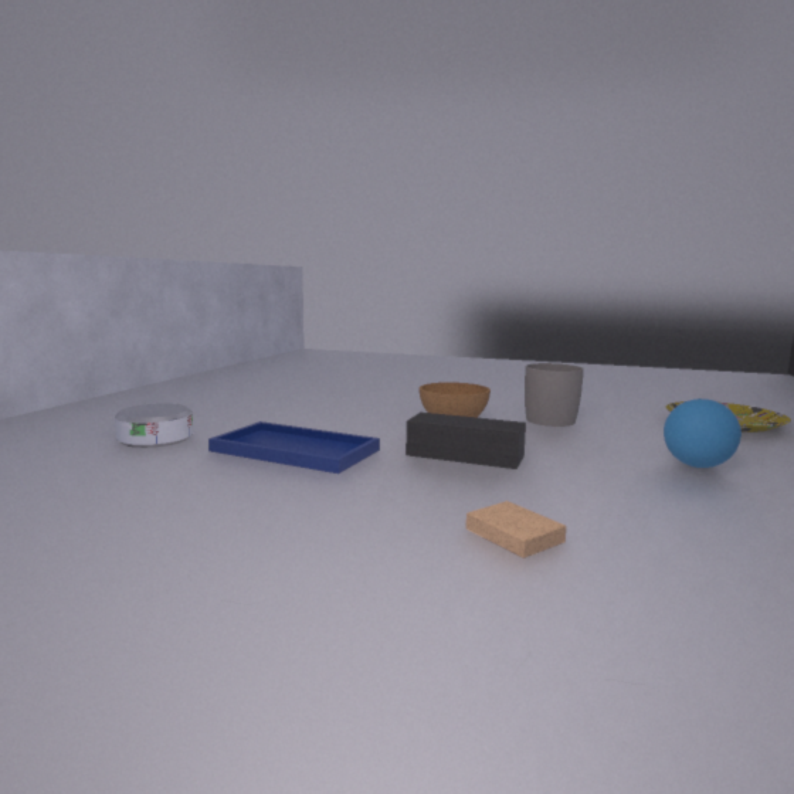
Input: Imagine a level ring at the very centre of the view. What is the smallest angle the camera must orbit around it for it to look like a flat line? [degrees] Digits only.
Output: 11
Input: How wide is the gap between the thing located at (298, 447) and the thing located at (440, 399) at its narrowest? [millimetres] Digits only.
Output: 124
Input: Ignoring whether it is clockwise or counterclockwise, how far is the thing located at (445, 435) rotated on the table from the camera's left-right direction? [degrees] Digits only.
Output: 21
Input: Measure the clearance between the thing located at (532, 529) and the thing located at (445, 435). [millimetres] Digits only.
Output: 126
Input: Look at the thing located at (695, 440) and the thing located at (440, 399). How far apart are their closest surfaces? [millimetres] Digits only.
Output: 220
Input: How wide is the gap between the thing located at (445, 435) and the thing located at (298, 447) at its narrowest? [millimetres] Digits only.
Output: 34
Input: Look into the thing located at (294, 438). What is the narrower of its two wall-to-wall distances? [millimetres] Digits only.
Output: 81
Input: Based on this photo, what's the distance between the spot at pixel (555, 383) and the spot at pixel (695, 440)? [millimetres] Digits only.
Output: 213
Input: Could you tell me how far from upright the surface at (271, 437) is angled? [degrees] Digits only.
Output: 88
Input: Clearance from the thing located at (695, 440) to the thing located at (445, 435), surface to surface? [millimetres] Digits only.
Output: 146
